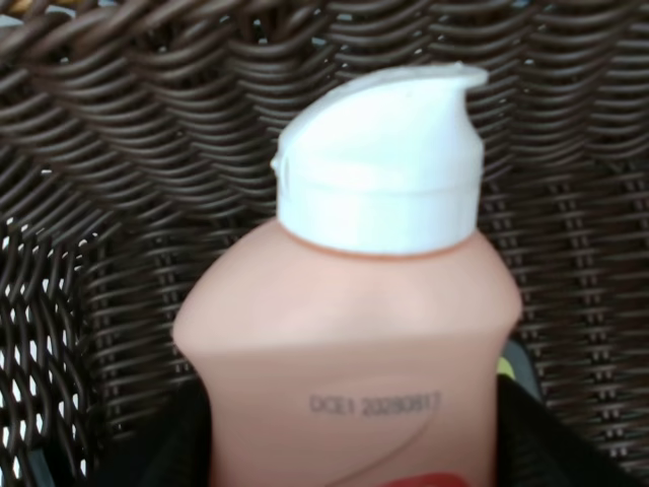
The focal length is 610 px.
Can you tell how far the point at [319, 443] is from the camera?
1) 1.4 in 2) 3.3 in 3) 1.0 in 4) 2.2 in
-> 2
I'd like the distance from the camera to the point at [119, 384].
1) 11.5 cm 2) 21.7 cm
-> 2
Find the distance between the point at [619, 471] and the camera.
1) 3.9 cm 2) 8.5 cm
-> 2
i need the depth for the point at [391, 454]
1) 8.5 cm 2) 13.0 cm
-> 1
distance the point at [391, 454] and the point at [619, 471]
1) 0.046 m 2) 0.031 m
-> 2
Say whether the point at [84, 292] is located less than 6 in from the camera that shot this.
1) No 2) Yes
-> 1
